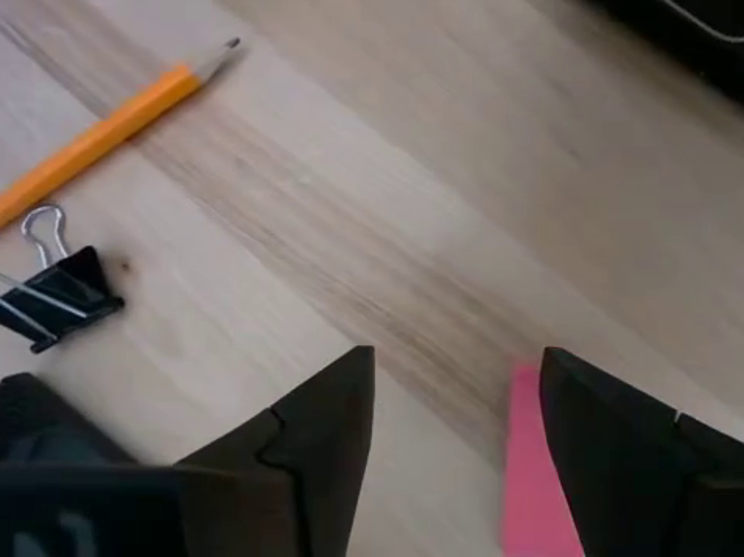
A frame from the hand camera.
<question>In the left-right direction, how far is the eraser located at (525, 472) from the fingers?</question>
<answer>17 mm right.</answer>
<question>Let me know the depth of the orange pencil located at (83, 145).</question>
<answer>Approx. 146 mm.</answer>
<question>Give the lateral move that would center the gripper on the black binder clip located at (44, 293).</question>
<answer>117 mm left.</answer>
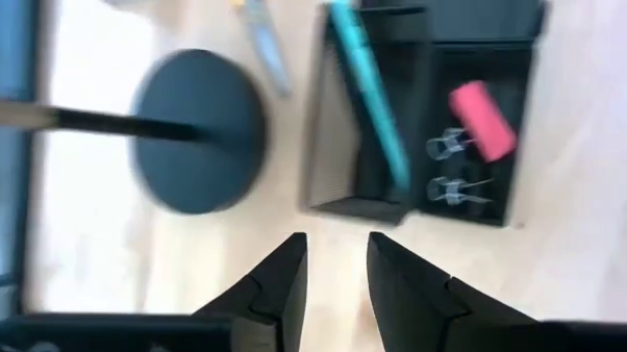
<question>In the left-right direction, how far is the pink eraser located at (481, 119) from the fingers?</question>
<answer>107 mm right.</answer>
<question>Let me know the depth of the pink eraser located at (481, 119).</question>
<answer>Approx. 214 mm.</answer>
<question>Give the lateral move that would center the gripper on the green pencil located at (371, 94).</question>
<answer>32 mm right.</answer>
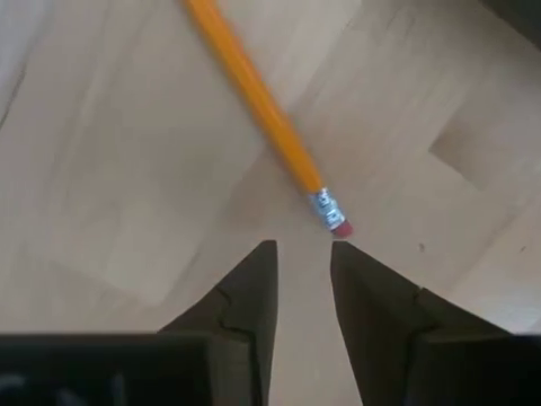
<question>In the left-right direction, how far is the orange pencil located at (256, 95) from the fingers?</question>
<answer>13 mm left.</answer>
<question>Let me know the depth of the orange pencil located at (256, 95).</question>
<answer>Approx. 105 mm.</answer>
